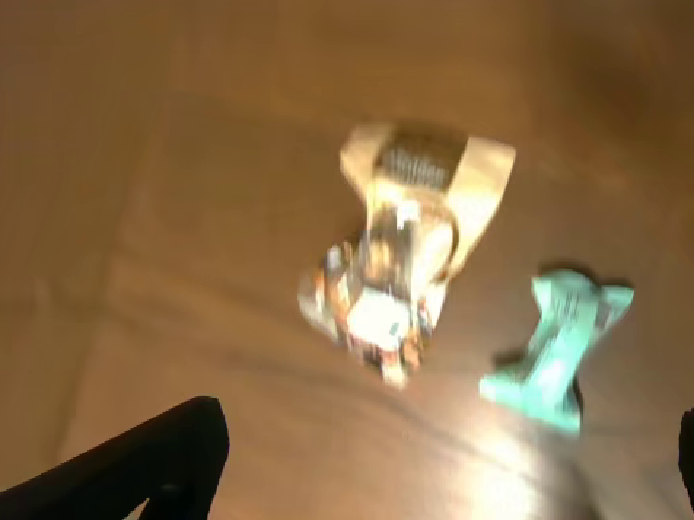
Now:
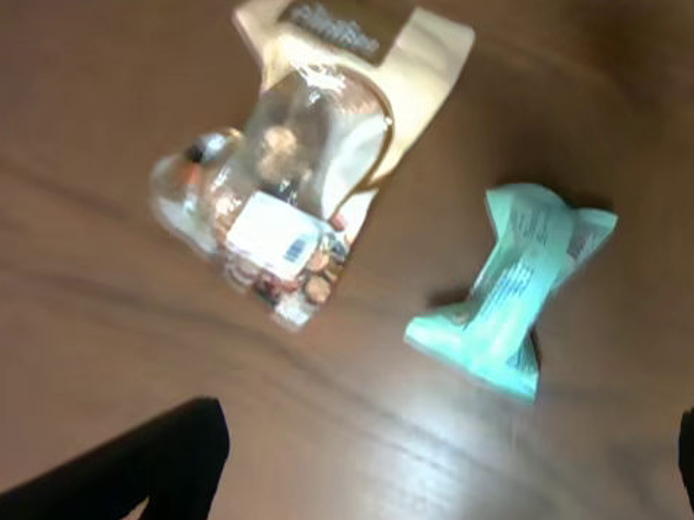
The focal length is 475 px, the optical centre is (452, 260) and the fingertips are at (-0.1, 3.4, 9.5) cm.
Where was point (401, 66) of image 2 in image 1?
[463, 186]
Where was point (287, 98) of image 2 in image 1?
[383, 222]
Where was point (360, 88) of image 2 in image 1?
[434, 208]
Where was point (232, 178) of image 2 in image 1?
[348, 282]
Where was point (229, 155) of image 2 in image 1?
[346, 266]
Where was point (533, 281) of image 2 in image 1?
[570, 348]
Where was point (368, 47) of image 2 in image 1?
[438, 176]
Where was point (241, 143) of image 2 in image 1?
[353, 257]
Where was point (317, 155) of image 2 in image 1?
[405, 260]
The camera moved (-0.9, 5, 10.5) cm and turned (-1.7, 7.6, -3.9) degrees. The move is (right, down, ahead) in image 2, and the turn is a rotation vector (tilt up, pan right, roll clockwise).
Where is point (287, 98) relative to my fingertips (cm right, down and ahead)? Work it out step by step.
In image 1: (383, 222)
Lens distortion: small
Without the rotation = (383, 222) rotated by (1.7, -7.6, 3.9) degrees = (320, 200)
Disparity in y = 200 - 98 = 102 px
Pixels from centre = 200 - 260 = -60 px
Depth = (focal length × move down - pixels from centre × move ahead) / disparity = (475 × 5 - (-60) × 10.5) / 102 = (2375 - (-630)) / 102 = 3005 / 102 = 29.5 cm
Right of the camera = (x - centre x) × depth / focal length = (287 - 452) × 29.5 / 475 = -10.2 cm
Down from the camera = (y - centre y) × depth / focal length = (98 - 260) × 29.5 / 475 = -10.1 cm
Offset = (right, down, depth) - fingertips = (-10.2, -10.1, 29.5) - (-0.1, 3.4, 9.5) = (-10.1, -13.5, 20.0) cm
If I closed now, would that point be between the fingertips? no
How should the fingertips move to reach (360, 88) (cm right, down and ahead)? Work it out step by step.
In image 1: (434, 208)
Lens distortion: small
Without the rotation = (434, 208) rotated by (1.7, -7.6, 3.9) degrees = (374, 190)
Disparity in y = 190 - 88 = 102 px
Pixels from centre = 190 - 260 = -70 px
Depth = (focal length × move down - pixels from centre × move ahead) / disparity = (475 × 5 - (-70) × 10.5) / 102 = (2375 - (-735)) / 102 = 3110 / 102 = 30.5 cm
Right of the camera = (x - centre x) × depth / focal length = (360 - 452) × 30.5 / 475 = -5.9 cm
Down from the camera = (y - centre y) × depth / focal length = (88 - 260) × 30.5 / 475 = -11.0 cm
Offset = (right, down, depth) - fingertips = (-5.9, -11.0, 30.5) - (-0.1, 3.4, 9.5) = (-5.8, -14.4, 21.0) cm
If I closed now, would that point be between the fingertips? no
